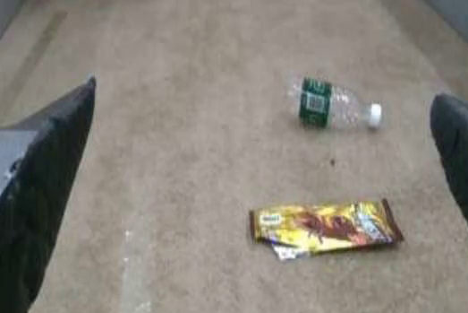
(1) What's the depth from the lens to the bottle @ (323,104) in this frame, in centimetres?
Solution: About 80.2 cm
